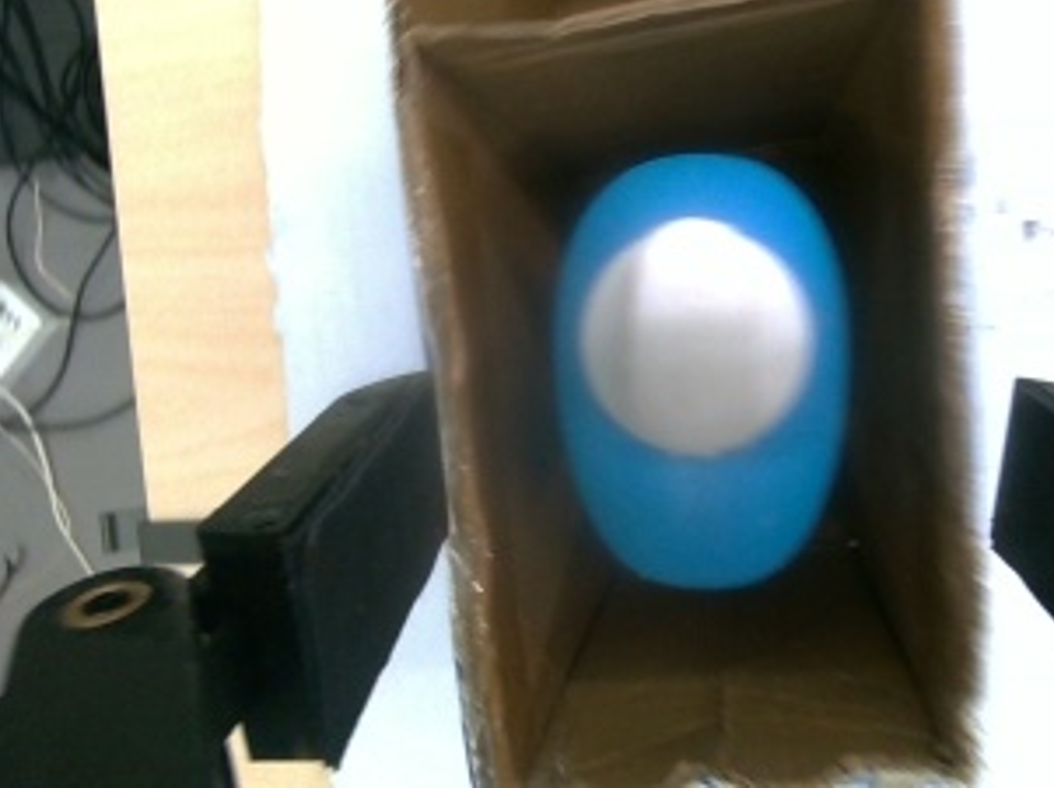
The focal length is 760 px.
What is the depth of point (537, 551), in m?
0.178
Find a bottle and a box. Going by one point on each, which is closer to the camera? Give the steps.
Bottle: pixel (698, 474), depth: about 12.3 cm
Box: pixel (498, 383), depth: about 16.8 cm
Comparison: 12.3 < 16.8
Answer: bottle
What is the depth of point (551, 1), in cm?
28.8
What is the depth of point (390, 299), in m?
0.314
